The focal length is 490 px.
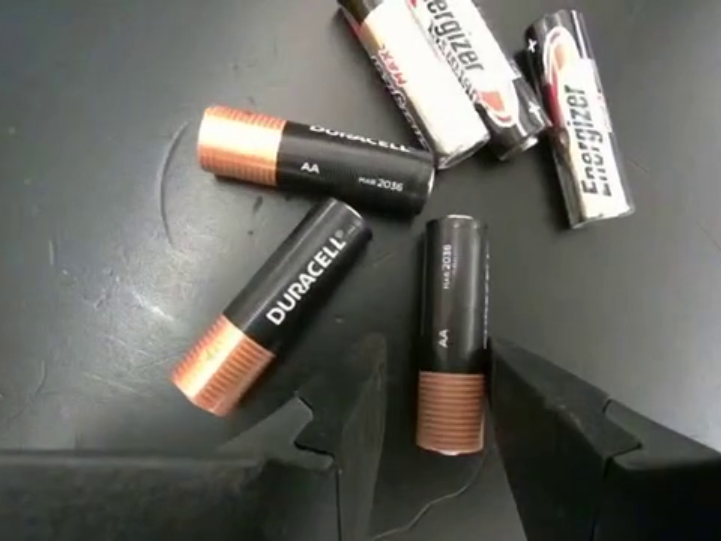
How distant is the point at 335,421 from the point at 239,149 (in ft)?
0.218

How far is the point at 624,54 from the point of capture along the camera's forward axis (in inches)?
5.03

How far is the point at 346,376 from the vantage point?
0.081 metres

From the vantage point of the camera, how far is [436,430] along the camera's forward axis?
0.103 meters

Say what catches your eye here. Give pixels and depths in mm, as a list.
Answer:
- others (505,68): 114 mm

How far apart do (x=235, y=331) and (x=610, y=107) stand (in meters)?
0.111

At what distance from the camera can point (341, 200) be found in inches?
4.49

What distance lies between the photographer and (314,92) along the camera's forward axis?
12.1 cm

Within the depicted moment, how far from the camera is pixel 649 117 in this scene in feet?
0.416

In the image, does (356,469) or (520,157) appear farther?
(520,157)

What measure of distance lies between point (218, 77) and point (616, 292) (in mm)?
114

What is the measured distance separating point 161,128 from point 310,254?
1.92 inches

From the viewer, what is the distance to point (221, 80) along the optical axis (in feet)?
0.393

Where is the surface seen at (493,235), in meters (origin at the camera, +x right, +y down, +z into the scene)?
(0.034, -0.009, 0.122)

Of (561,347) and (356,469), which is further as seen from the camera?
(561,347)

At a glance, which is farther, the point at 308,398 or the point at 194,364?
the point at 194,364

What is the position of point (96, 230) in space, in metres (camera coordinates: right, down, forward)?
(-0.061, -0.009, 0.115)

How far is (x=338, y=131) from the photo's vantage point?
121 mm
